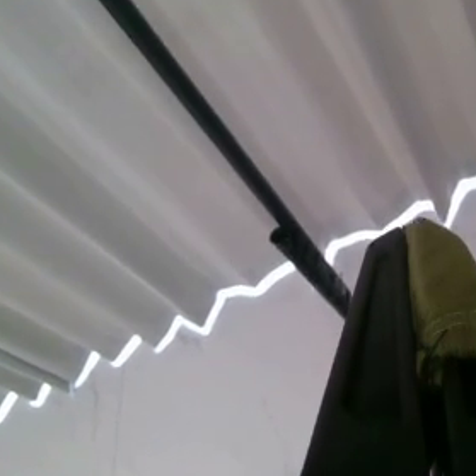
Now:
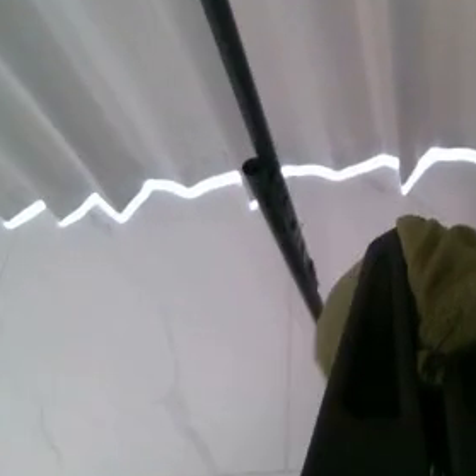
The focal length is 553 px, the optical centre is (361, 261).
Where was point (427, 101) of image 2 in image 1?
[439, 140]
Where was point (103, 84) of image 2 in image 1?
[159, 218]
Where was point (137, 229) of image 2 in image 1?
[221, 336]
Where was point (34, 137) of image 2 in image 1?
[117, 281]
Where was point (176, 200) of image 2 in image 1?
[247, 301]
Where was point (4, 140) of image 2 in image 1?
[93, 291]
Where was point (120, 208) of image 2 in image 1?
[202, 322]
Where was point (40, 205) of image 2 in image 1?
[136, 339]
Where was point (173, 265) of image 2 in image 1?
[259, 357]
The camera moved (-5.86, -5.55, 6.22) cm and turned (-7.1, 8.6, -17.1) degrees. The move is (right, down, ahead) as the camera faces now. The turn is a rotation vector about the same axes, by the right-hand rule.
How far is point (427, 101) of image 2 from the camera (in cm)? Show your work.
In image 1: (439, 140)
Lens distortion: small
Without the rotation = (439, 140) rotated by (7.1, -8.6, 17.1) degrees = (401, 86)
Shift in x = 401 - 427 = -26 px
Pixels from centre = 401 - 361 = 40 px
Depth = (focal length * move right - pixels from centre * move ahead) / shift = (553 * (-5.86) - 40 * 6.22) / (-26) = (-3240.58 - 248.8) / (-26) = -3489.38 / (-26) = 134.2 cm
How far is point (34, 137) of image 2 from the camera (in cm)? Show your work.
In image 1: (117, 281)
Lens distortion: too large to triangulate
Estimated depth ~ 129.7 cm
